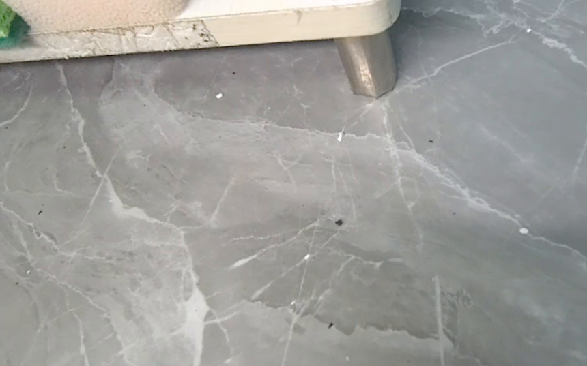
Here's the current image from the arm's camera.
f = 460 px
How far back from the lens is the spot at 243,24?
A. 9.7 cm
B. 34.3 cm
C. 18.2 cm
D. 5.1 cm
C
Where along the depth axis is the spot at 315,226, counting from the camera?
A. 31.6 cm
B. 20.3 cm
B
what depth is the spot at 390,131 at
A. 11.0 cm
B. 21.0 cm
B
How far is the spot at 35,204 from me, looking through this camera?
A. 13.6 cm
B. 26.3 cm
B
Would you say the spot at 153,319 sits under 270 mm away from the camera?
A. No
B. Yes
B
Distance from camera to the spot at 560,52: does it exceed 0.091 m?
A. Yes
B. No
A
